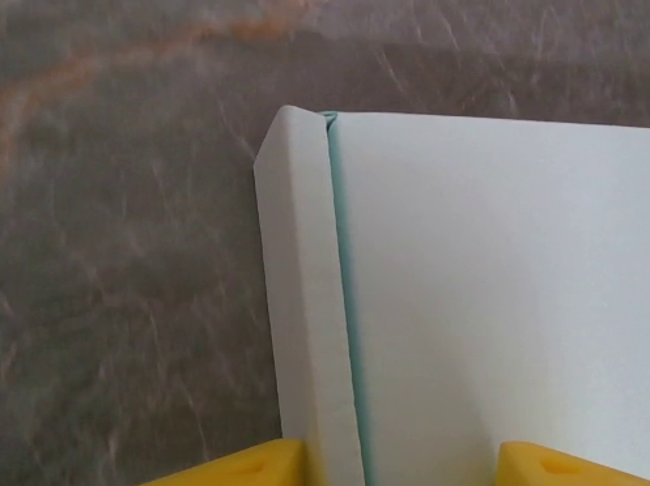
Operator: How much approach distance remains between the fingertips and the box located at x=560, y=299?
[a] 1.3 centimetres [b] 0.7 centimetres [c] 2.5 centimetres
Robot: c
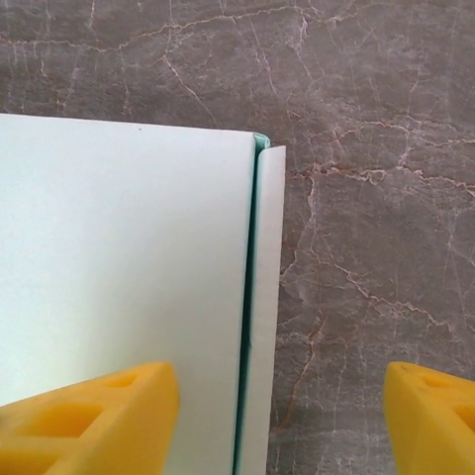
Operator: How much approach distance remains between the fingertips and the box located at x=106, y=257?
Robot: 1.8 centimetres
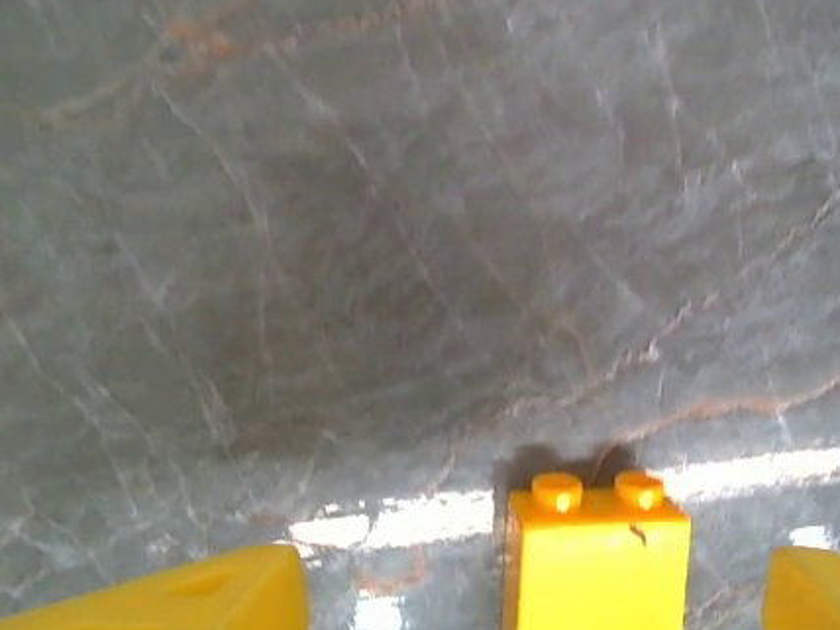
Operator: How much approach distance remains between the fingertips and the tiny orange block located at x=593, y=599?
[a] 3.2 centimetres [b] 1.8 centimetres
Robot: a
